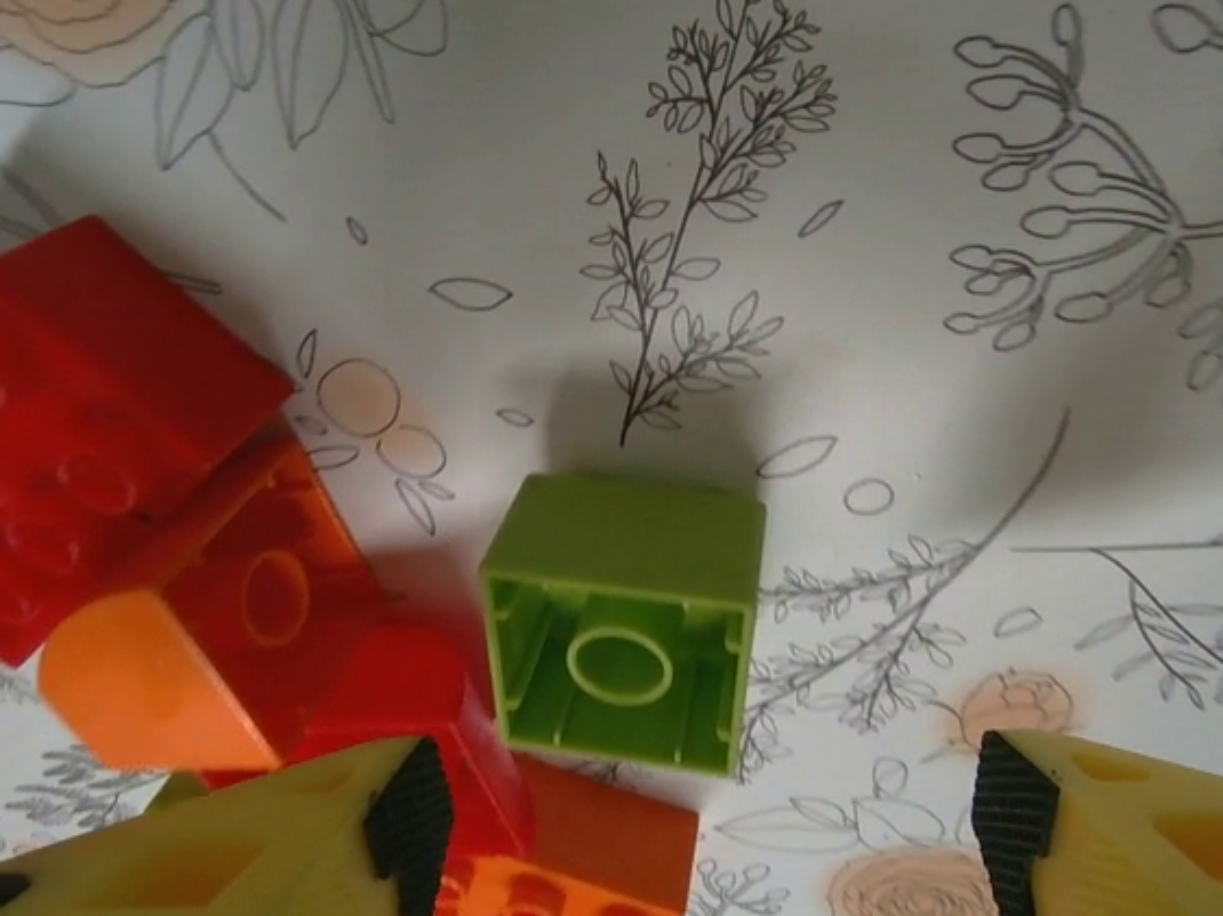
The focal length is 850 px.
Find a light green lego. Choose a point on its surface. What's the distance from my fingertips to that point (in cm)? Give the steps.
Where the fingertips would meet: at (713, 771), depth ≈ 9.3 cm
Light green lego: at (621, 579), depth ≈ 9.5 cm
Ahead = object depth - fingertip depth = 9.5 - 9.3 = 0.2 cm
Right of the fingertips ≈ -1.0 cm
Down from the fingertips ≈ -2.1 cm
Straight-line distance = sqrt(ahead^2 + right^2 + down^2) = sqrt(0.2^2 + (-1.0)^2 + (-2.1)^2) = 2.3 cm
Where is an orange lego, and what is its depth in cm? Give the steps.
Position in the image: (225, 632)
Opposite edges: (143, 544), (308, 709)
Size in the image = sqrt((308 - 143)^2 + (709 - 544)^2) = 233 px
Actual size ≈ 3.0 cm
Distance = focal length * actual size / size in the image = 850 * 3.0 / 233 = 10.9 cm
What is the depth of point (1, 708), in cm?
16.7
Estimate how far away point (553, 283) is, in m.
0.101
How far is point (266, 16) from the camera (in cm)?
8.8
